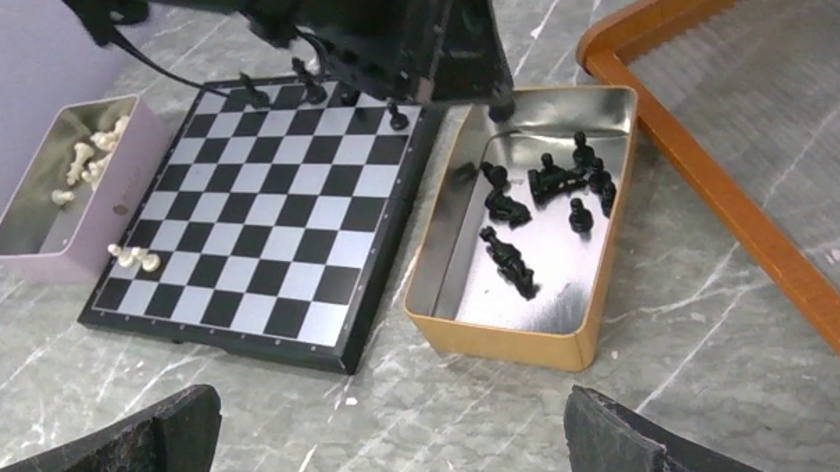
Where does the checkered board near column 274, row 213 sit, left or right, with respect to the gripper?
Left.
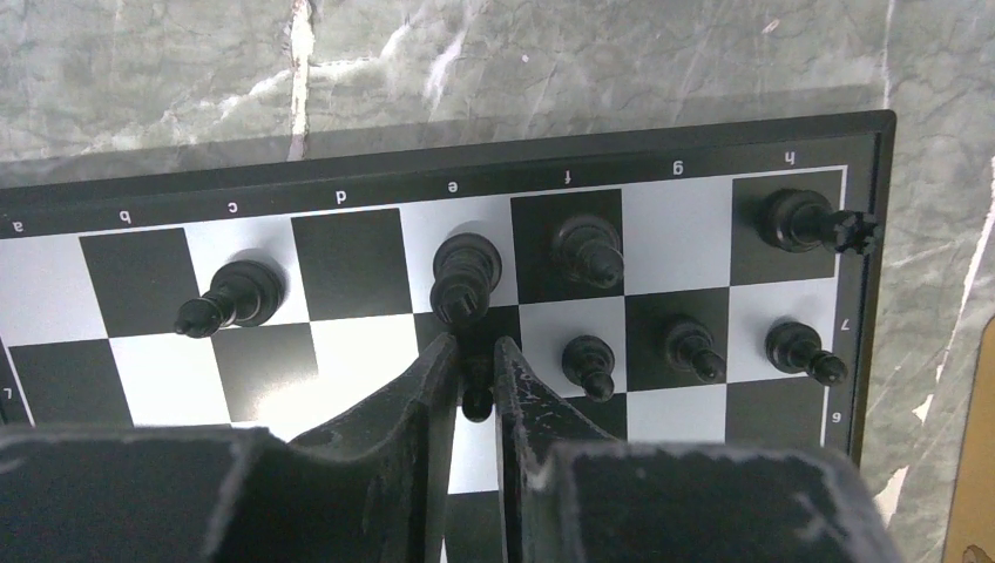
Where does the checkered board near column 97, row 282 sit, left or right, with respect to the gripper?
Left.
